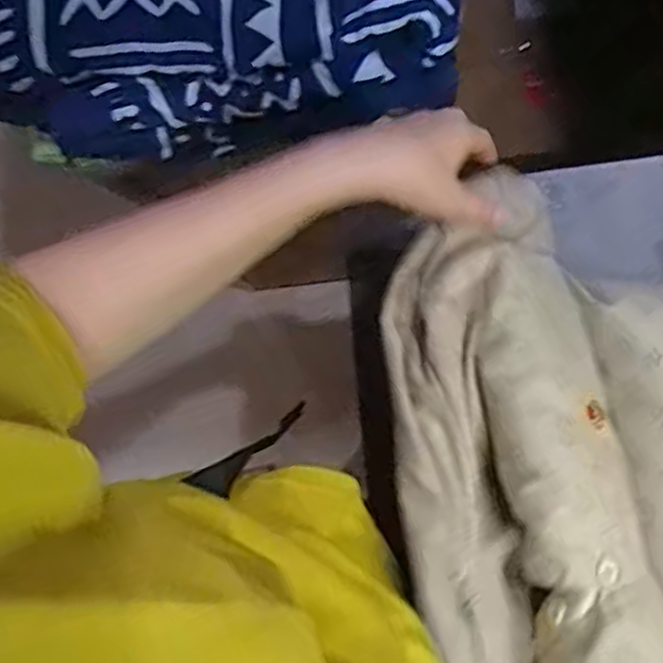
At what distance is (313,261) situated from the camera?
1346 mm

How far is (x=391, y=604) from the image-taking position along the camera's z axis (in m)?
0.43

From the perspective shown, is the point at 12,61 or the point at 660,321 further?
the point at 12,61

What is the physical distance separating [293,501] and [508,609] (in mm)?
161

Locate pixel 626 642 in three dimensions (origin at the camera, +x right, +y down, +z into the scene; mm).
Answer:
(180, 186, 440)

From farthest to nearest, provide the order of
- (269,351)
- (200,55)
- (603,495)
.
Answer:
1. (269,351)
2. (200,55)
3. (603,495)

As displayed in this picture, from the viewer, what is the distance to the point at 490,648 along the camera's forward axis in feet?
1.53

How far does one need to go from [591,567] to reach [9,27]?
73.1 centimetres

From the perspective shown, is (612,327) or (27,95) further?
(27,95)

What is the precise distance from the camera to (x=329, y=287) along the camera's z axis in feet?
4.69

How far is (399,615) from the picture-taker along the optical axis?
433mm

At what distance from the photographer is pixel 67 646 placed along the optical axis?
220 millimetres

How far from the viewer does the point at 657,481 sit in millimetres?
489

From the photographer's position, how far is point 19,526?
0.26 m

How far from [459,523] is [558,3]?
36.16 inches

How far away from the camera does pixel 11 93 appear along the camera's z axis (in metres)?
0.77

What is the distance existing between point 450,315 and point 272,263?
0.86 meters

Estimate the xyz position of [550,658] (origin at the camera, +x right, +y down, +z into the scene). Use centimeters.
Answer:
(13.8, 20.1, 46.1)

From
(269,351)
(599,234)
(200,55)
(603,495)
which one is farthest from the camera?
(269,351)

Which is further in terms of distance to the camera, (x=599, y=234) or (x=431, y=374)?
(x=599, y=234)

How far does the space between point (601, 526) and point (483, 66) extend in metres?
0.91

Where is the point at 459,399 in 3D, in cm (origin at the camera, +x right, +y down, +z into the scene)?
(8.9, 4.5, 49.5)

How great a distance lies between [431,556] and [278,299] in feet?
3.21
